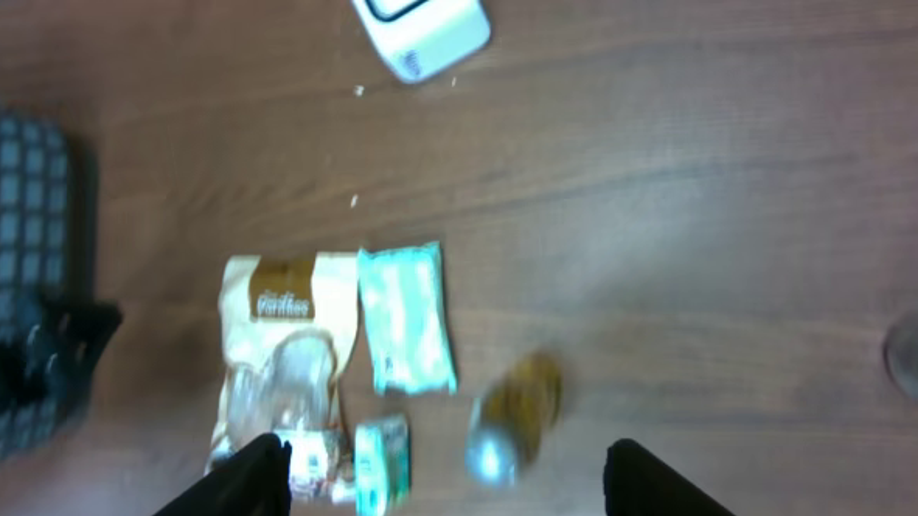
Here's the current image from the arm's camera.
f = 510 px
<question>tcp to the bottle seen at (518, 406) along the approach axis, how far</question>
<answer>Approx. 18.5 cm.</answer>
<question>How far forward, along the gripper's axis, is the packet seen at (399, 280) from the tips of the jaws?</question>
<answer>It's 32.3 cm.</answer>
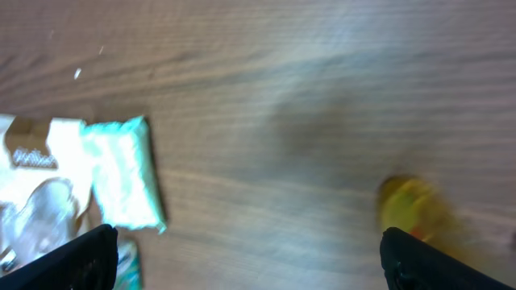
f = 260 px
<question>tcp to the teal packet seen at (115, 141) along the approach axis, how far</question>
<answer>Approx. 16.3 cm.</answer>
